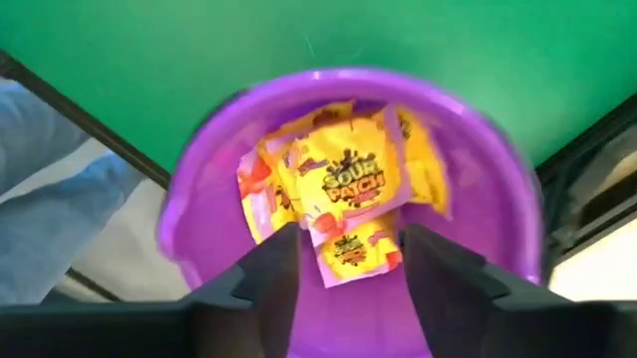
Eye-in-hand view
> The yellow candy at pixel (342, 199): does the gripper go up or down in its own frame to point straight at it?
Down
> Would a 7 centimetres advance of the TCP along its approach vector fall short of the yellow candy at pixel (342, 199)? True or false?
True
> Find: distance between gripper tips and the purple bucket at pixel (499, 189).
0.069 metres
